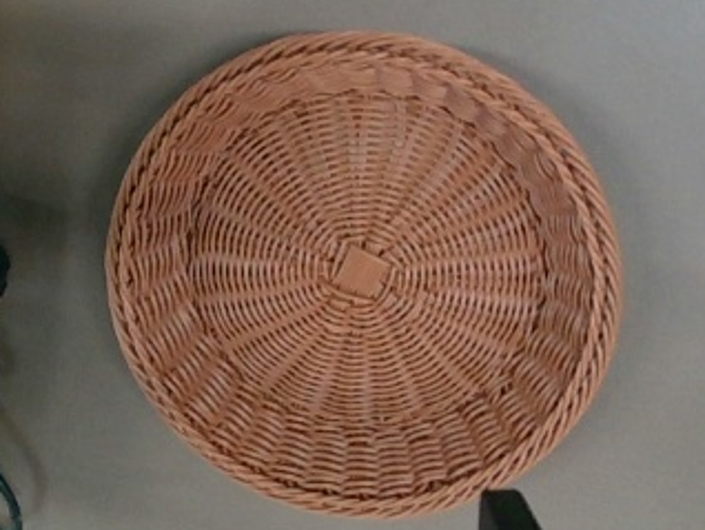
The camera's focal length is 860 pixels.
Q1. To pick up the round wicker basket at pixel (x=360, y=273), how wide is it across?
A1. 28.7 cm

